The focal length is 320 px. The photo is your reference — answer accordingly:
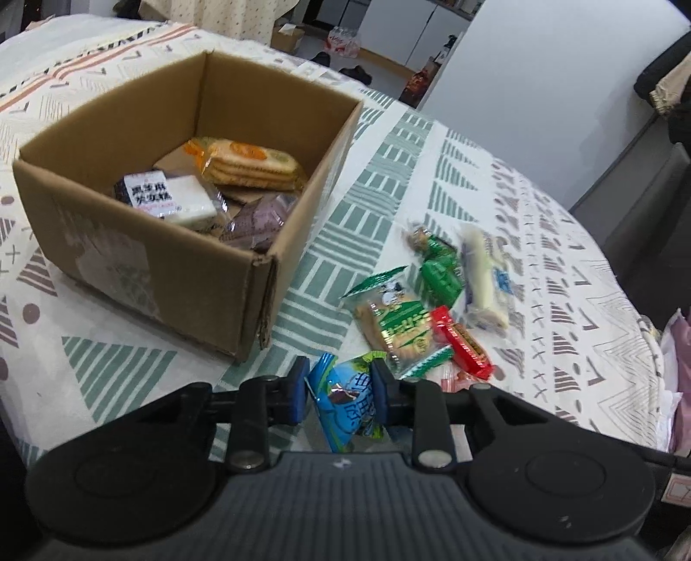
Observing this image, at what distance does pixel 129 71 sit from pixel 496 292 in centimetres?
59.7

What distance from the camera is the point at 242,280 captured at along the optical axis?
0.107 metres

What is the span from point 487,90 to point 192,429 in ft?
5.069

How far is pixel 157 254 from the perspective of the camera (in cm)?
10.6

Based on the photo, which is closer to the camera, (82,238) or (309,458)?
(309,458)

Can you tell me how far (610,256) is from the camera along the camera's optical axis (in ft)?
1.655

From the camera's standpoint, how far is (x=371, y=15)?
1.852 meters

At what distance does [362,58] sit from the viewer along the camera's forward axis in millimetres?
2094

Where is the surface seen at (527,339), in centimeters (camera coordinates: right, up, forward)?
(18.8, -5.2, 28.1)

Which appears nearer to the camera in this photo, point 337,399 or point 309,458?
point 309,458

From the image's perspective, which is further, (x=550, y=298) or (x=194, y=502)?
(x=550, y=298)

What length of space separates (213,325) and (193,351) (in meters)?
0.050

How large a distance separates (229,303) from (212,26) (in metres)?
0.916

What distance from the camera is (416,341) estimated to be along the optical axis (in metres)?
0.207

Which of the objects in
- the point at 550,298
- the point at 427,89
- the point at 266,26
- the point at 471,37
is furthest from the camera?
the point at 427,89

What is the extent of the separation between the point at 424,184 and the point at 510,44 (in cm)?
120.6

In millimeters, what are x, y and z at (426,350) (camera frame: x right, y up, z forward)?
(58, -42, 208)

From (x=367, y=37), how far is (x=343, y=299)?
2.724m

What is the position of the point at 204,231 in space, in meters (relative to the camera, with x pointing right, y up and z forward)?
(-0.094, 0.039, 0.205)

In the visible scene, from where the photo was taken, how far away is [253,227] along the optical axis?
196 mm

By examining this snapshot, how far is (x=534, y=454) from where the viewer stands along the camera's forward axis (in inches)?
2.12

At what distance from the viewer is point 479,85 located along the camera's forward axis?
1111 millimetres

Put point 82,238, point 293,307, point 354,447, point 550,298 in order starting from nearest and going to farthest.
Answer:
point 82,238 → point 354,447 → point 293,307 → point 550,298
